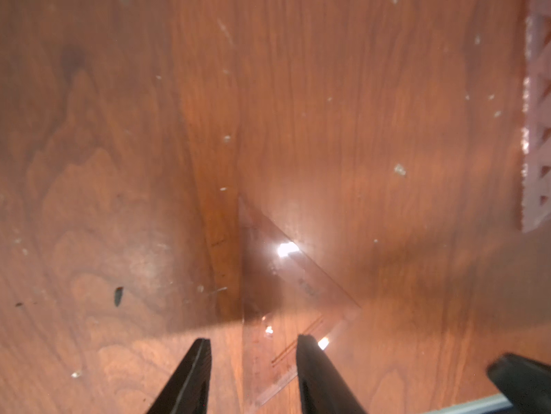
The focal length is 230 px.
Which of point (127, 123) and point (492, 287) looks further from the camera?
point (492, 287)

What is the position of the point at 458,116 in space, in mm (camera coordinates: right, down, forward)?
(78, -36, 107)

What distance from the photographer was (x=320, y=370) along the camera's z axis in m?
0.073

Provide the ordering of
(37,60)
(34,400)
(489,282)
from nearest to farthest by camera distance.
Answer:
(37,60), (34,400), (489,282)

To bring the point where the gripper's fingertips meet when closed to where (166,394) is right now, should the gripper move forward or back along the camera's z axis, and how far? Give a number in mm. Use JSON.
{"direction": "back", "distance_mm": 33}

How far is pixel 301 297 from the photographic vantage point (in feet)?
0.389

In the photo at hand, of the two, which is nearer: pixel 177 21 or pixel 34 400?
pixel 177 21

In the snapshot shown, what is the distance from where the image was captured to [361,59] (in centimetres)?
9.2

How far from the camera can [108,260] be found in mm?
94

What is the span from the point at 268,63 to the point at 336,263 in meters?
0.087

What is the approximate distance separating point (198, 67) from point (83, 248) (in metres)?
0.083

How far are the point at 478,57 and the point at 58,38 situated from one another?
0.155 m

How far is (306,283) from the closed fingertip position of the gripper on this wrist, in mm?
36

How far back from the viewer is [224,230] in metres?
0.100

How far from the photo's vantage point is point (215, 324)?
11.3cm

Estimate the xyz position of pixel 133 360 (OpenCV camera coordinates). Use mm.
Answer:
(-72, 73, 110)

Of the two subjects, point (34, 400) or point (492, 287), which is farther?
point (492, 287)

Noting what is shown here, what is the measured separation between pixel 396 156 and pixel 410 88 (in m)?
0.025

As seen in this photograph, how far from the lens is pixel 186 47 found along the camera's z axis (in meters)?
0.079

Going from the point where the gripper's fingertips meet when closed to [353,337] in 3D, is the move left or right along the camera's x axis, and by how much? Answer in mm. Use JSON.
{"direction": "right", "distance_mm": 51}

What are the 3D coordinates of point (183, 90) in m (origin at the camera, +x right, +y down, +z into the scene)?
(-0.034, -0.040, 0.083)

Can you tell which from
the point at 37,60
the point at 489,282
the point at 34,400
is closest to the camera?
the point at 37,60

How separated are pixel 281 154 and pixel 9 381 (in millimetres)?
166

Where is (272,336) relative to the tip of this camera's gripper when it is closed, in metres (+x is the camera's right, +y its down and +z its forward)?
(0.006, 0.012, 0.028)

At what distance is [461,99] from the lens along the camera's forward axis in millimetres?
105

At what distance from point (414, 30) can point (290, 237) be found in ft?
0.293

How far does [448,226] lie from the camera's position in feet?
0.404
